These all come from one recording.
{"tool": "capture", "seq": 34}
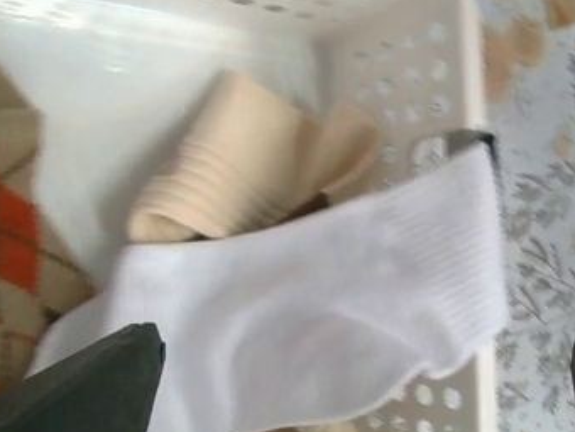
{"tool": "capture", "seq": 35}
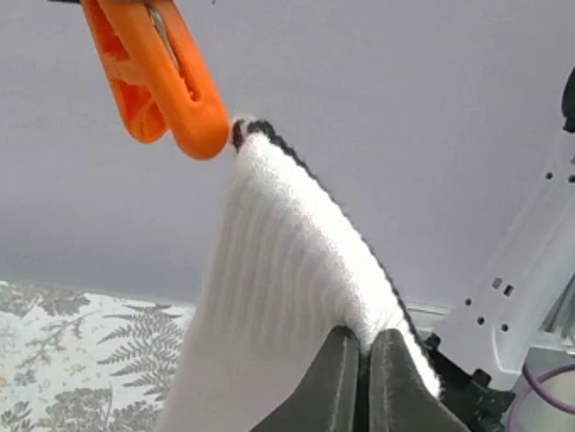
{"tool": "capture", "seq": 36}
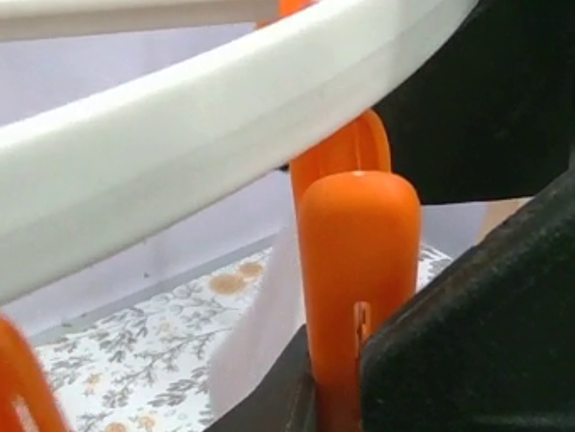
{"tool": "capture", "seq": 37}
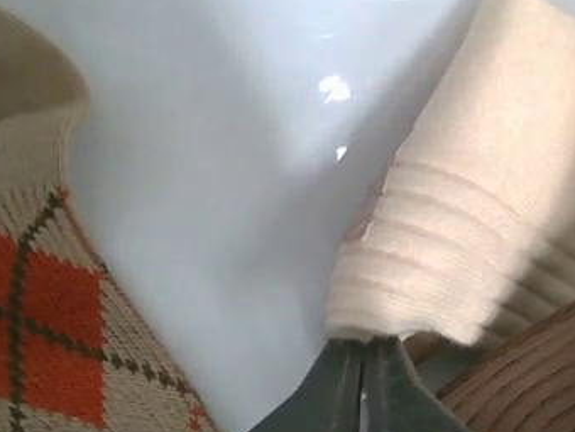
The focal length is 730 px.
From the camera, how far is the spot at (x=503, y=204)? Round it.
14 centimetres
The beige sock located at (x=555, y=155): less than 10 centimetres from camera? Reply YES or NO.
NO
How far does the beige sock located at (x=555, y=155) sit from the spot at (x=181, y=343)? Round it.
9 centimetres
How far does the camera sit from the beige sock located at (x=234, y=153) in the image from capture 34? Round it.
29 centimetres
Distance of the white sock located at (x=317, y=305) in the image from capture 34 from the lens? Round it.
27 centimetres
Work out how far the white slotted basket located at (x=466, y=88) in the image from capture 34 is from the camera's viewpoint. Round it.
28 centimetres
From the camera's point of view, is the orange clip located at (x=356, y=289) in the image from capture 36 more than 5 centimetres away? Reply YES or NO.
YES
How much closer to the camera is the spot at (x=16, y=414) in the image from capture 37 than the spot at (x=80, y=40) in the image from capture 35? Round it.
60 centimetres
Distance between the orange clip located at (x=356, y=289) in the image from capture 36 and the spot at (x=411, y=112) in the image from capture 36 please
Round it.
6 centimetres
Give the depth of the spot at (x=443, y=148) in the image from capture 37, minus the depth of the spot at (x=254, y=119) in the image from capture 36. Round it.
5 centimetres
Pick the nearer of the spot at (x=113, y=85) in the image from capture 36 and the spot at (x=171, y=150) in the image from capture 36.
the spot at (x=171, y=150) in the image from capture 36
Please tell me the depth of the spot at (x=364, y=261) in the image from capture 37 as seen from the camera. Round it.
14 centimetres
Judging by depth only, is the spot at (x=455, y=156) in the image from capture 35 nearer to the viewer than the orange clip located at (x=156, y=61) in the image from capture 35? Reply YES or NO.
NO
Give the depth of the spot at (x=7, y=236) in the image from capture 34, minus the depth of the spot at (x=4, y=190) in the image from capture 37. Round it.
12 centimetres
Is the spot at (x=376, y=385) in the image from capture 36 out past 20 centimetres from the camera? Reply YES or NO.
NO
